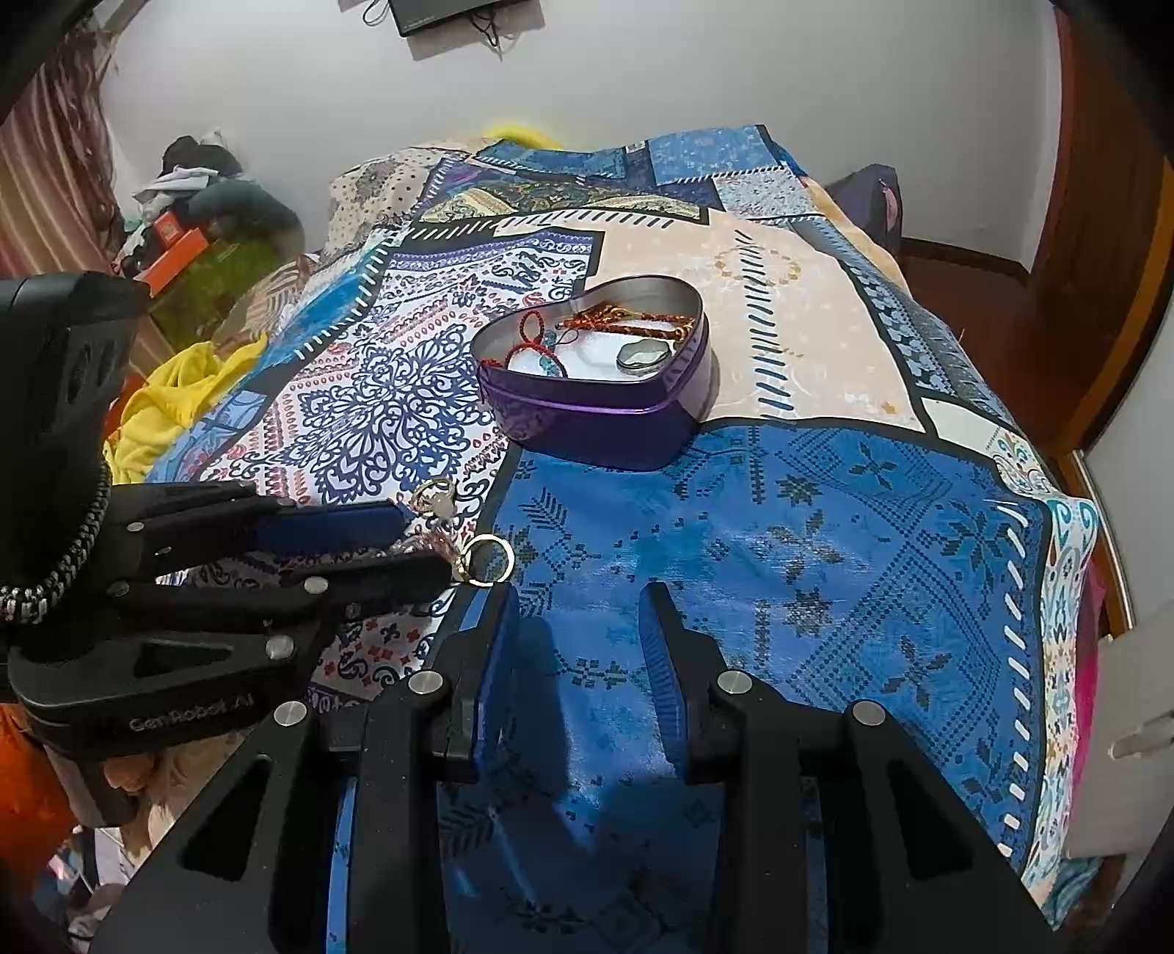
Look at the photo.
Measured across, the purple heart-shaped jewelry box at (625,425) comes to eight centimetres.
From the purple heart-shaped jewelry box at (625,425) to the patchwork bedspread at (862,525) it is eight centimetres.
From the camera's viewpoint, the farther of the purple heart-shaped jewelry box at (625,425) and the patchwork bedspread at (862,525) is the purple heart-shaped jewelry box.
